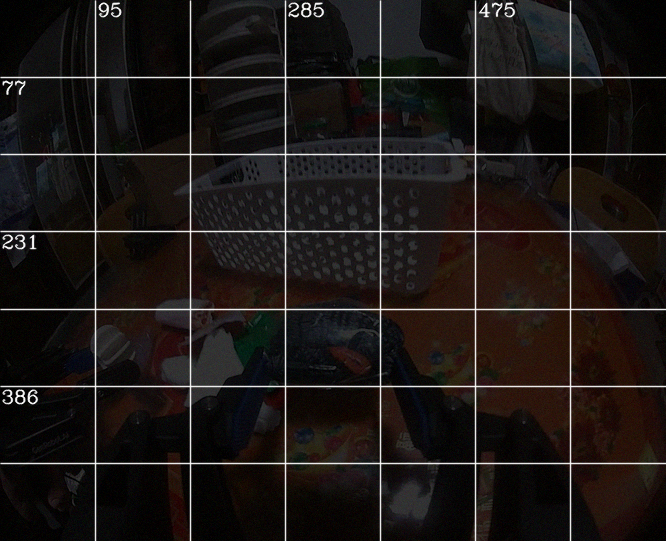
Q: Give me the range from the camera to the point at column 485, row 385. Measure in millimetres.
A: About 160 mm.
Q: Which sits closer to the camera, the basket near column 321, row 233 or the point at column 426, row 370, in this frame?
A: The point at column 426, row 370.
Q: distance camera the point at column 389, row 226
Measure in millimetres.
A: About 189 mm.
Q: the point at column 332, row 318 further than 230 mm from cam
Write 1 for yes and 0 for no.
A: 0
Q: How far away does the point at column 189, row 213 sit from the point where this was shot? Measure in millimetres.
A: About 541 mm.
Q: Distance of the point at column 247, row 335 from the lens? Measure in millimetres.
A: About 217 mm.
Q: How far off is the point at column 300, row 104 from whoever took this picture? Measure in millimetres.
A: About 867 mm.
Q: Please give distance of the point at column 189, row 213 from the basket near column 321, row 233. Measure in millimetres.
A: About 490 mm.
